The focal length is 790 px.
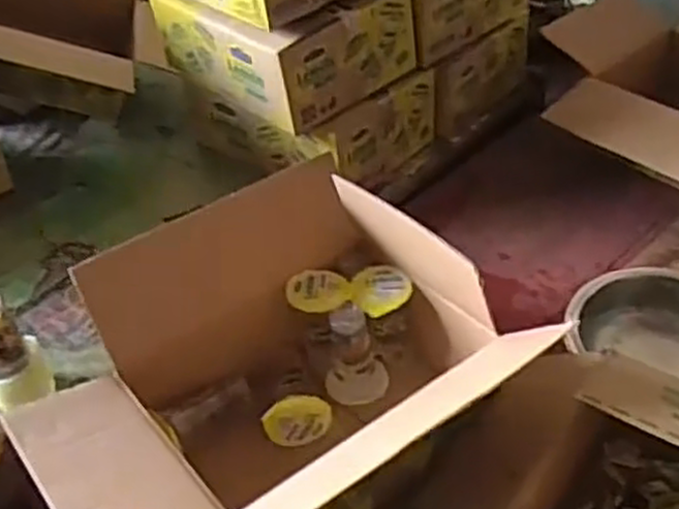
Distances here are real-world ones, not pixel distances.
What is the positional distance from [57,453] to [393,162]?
66.5 centimetres

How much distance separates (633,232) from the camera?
115.5cm

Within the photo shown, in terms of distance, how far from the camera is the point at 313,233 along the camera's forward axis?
0.929 meters

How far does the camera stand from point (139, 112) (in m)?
1.356

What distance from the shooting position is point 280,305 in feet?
3.050

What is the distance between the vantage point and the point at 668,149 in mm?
1103

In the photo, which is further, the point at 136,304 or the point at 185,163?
the point at 185,163

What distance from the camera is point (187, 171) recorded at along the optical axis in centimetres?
124.7

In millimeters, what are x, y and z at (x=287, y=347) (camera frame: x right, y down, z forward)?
(-61, 109, 934)

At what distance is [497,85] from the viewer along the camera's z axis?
129.5cm

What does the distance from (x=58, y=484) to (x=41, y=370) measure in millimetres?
238

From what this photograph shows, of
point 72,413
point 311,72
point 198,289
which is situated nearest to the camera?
point 72,413

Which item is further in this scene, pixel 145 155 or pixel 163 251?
pixel 145 155

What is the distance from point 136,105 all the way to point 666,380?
0.965 m

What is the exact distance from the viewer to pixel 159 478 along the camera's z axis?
71.3 cm

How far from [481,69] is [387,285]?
510mm

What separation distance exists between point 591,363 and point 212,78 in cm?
69.7

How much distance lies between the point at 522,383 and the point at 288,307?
272 mm

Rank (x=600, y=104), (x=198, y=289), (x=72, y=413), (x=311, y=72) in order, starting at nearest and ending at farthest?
1. (x=72, y=413)
2. (x=198, y=289)
3. (x=311, y=72)
4. (x=600, y=104)

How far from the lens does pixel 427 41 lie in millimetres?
1146

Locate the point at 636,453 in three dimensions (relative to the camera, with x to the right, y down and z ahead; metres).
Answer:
(0.314, 0.211, 0.844)

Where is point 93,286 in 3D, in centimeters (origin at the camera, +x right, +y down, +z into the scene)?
(-25.0, 3.2, 80.6)

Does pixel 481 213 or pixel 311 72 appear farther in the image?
pixel 481 213
